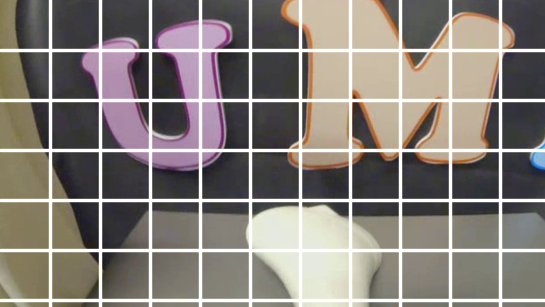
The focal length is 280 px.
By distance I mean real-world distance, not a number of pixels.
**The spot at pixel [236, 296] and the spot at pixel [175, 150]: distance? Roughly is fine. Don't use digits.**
thirty centimetres

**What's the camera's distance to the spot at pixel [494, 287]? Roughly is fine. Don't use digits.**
eighteen centimetres

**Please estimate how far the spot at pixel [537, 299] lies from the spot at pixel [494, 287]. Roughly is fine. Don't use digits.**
six centimetres

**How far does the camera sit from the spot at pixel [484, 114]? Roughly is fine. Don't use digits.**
thirty-five centimetres

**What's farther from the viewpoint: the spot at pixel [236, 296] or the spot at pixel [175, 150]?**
the spot at pixel [175, 150]

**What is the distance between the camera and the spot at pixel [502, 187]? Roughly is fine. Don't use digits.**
forty centimetres

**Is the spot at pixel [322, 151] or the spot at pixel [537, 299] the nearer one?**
the spot at pixel [537, 299]

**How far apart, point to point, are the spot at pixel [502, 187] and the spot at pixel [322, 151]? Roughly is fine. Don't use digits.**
thirty-six centimetres

